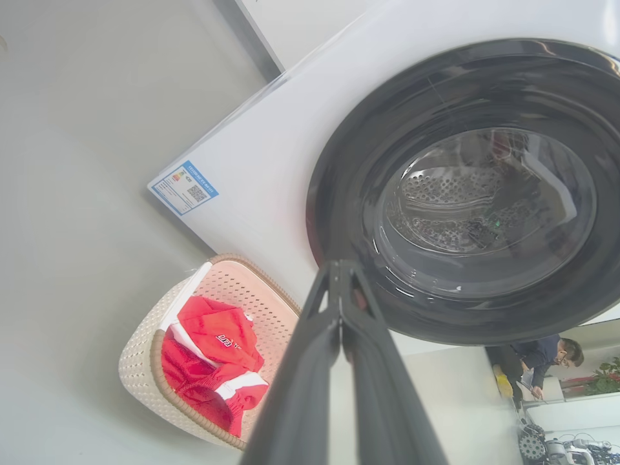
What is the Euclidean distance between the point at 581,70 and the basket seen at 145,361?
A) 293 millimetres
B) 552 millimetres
B) 552 millimetres
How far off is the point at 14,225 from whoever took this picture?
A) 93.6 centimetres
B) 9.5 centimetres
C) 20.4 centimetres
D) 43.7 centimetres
D) 43.7 centimetres
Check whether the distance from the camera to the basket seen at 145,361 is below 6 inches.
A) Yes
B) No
B) No
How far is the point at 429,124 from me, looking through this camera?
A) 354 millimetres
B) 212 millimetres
A) 354 millimetres
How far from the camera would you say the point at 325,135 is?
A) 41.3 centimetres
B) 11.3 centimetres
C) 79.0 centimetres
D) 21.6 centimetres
A) 41.3 centimetres
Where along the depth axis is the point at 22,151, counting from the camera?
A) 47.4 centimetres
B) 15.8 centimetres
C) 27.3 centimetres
A) 47.4 centimetres
